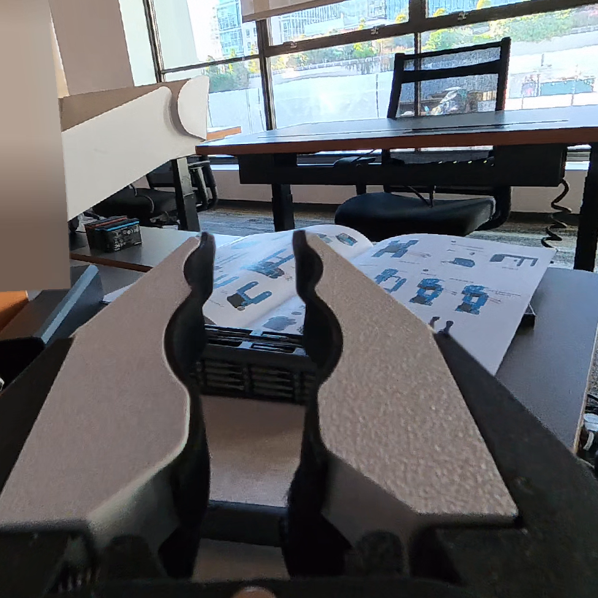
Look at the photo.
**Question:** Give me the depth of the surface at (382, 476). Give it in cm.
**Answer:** About 7.0 centimetres.

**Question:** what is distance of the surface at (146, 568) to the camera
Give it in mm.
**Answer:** About 58 millimetres.

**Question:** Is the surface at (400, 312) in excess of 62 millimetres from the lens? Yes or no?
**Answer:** Yes.

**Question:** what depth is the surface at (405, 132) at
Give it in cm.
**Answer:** About 130.8 centimetres.

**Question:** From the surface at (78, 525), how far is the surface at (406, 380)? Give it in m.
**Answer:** About 0.054 metres.

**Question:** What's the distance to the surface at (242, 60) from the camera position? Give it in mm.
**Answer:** About 3931 millimetres.

